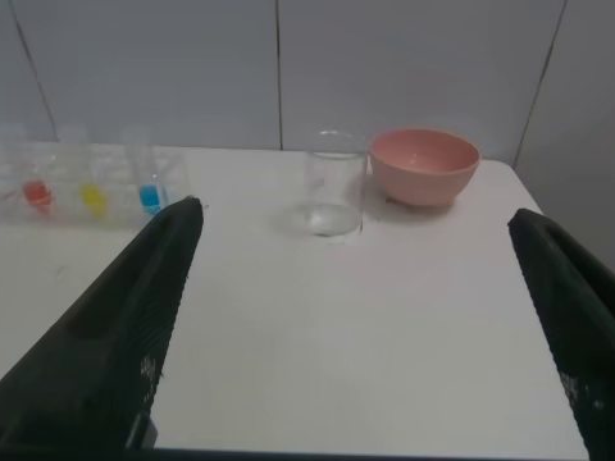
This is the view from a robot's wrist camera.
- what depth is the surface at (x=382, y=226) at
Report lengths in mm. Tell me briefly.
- Looks like 533mm.
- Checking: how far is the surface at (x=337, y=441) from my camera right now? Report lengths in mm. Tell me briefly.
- Around 302mm.
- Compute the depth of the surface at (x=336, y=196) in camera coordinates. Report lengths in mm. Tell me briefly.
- The depth is 571mm.
